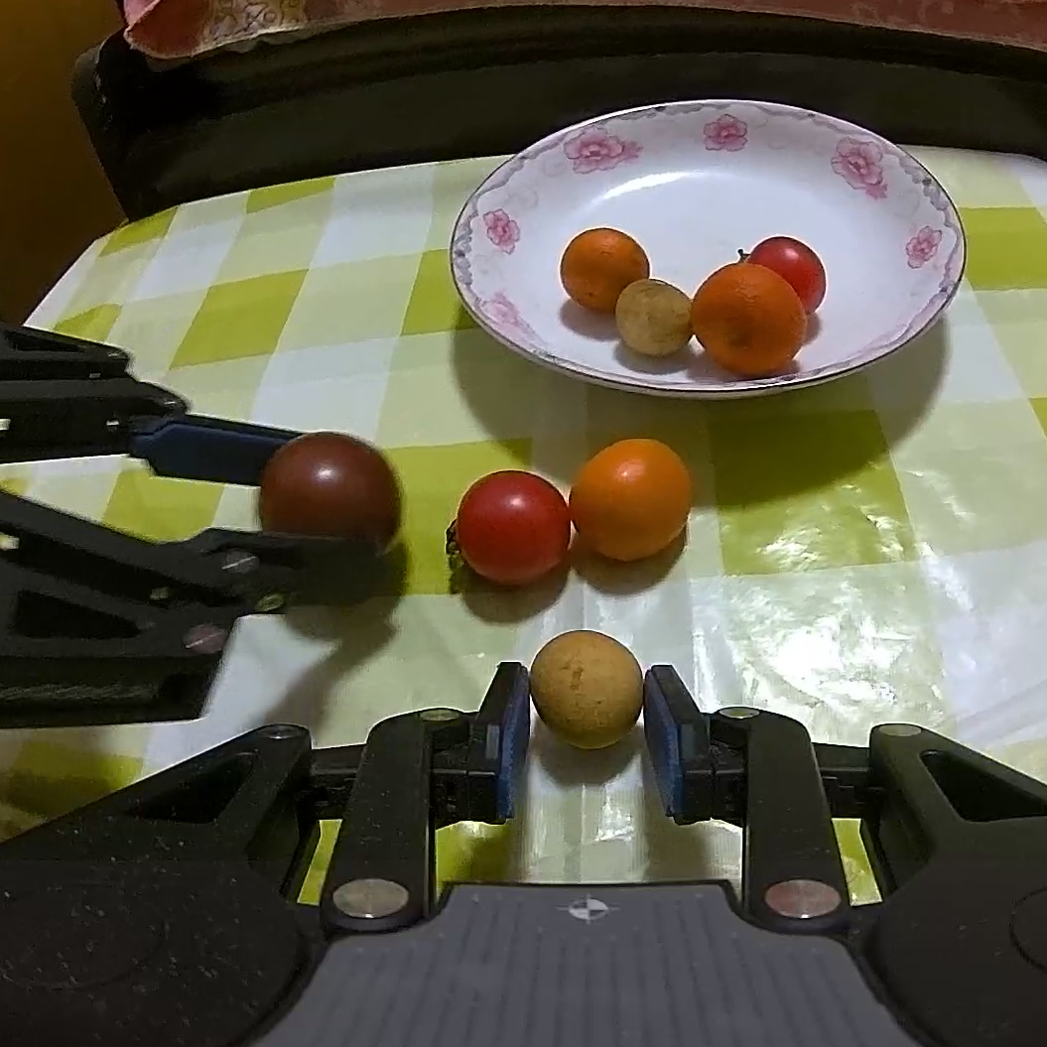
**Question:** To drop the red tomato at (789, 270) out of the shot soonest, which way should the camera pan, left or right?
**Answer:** left

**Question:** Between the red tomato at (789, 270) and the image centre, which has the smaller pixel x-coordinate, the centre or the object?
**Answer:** the centre

